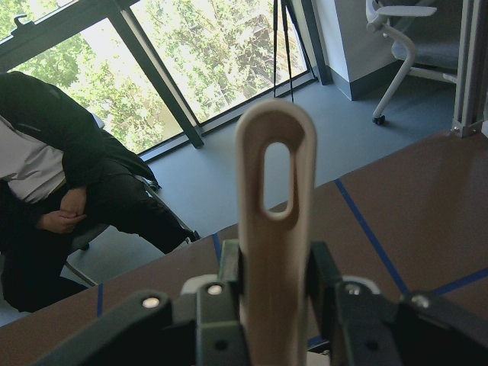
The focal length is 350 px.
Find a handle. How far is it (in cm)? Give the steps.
Location: (273, 238)
Endpoints: (239, 232), (308, 232)
Size in the image = 308 - 239 = 69 px
Real size: about 2.8 cm
Distance = focal length * real size / size in the image = 350 * 2.8 / 69 = 14.2 cm
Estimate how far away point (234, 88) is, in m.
2.258
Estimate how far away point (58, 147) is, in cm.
99.6
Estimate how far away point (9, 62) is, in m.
1.628
